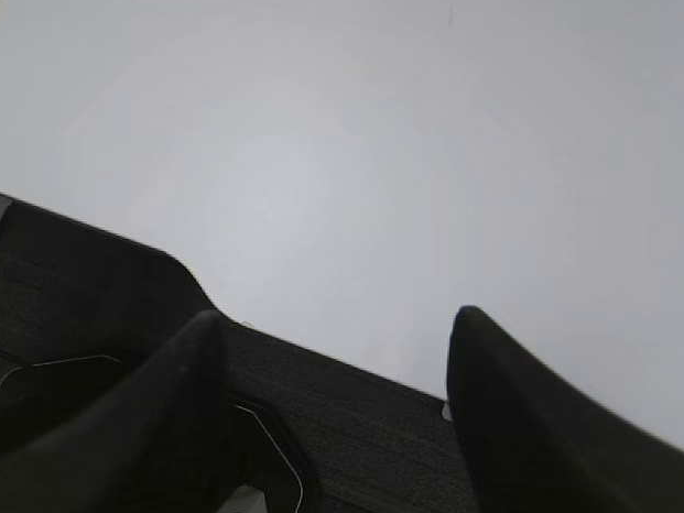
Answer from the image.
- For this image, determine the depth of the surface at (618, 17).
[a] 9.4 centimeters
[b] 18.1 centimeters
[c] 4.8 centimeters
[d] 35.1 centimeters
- [d] 35.1 centimeters
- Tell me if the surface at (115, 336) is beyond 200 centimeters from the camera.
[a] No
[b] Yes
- [a] No
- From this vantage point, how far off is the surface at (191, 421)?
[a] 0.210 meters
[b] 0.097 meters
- [b] 0.097 meters
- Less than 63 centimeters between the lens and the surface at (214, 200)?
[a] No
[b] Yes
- [b] Yes
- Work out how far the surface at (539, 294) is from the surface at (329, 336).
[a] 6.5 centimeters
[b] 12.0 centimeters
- [b] 12.0 centimeters
